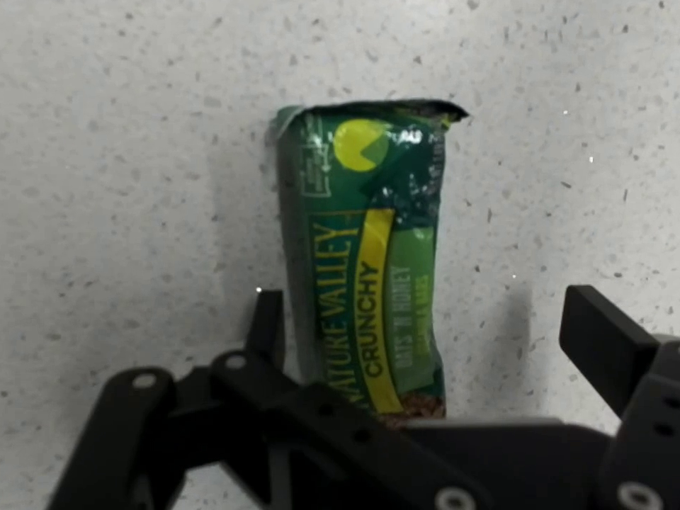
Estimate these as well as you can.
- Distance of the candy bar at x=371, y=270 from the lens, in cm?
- 14.3 centimeters.
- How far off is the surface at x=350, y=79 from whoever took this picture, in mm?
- 151 millimeters.
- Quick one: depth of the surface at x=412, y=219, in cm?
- 14.0 centimeters.
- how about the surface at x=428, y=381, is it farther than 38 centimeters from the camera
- No.
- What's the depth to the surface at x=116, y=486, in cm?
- 7.8 centimeters.
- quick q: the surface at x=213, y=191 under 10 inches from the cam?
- Yes.
